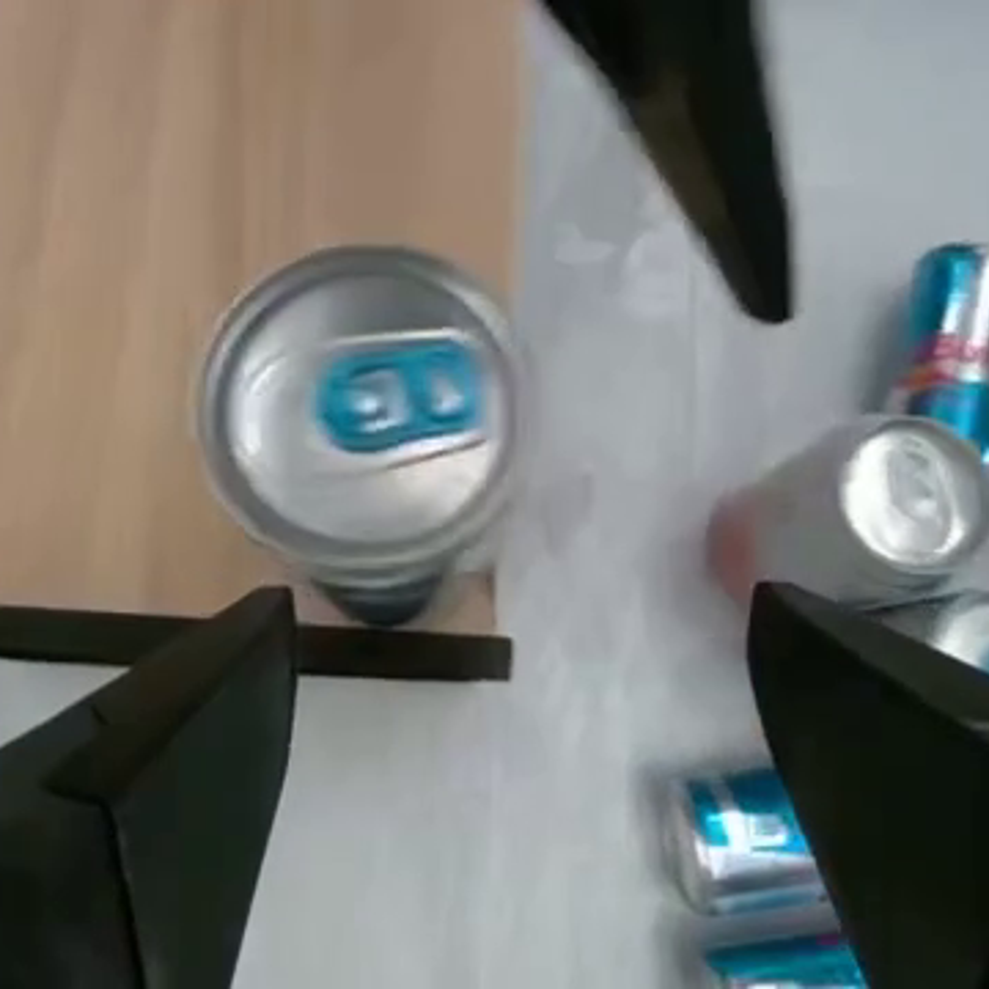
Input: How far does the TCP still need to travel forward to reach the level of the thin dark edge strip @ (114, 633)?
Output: That'd be 102 millimeters.
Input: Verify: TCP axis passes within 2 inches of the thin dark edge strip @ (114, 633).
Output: no
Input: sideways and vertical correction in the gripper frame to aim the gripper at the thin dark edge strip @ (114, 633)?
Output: Go 94 millimeters to the left and 56 millimeters down.
